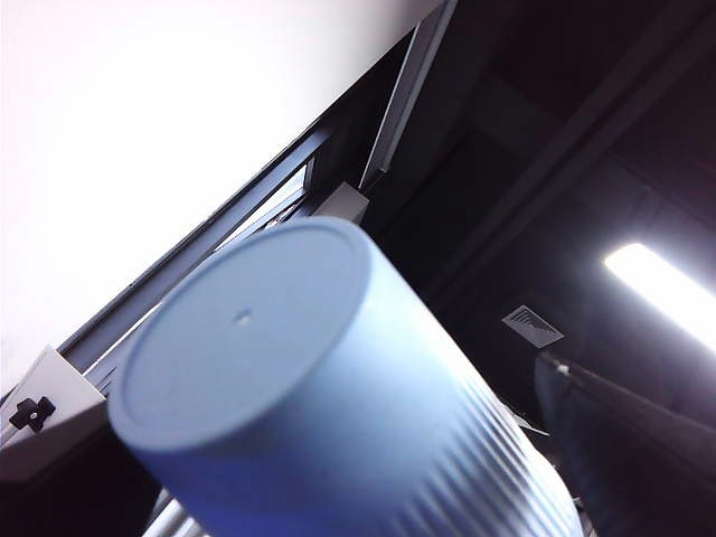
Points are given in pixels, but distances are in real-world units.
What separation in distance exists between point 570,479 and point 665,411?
25mm

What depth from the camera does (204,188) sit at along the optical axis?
1.36 m

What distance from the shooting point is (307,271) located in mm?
86

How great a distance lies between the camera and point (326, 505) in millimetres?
75

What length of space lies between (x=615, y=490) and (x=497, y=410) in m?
0.02

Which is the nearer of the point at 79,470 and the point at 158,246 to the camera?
the point at 79,470

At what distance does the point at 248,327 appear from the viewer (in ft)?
0.27

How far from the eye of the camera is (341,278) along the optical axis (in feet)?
0.27

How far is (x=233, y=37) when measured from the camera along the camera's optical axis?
1074 mm

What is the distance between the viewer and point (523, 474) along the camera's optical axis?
0.297 ft

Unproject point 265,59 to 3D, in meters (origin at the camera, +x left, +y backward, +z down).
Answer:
(0.241, -1.223, -0.503)

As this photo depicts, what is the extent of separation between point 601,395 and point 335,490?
1.87 inches

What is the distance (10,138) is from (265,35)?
0.59 m

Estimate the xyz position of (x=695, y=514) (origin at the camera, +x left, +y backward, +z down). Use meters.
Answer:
(-0.043, -0.066, 0.032)

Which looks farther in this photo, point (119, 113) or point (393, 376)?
point (119, 113)

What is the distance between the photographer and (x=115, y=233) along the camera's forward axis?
1.16m

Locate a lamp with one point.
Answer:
[659, 291]

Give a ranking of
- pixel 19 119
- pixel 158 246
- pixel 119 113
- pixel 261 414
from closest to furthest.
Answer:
pixel 261 414
pixel 19 119
pixel 119 113
pixel 158 246
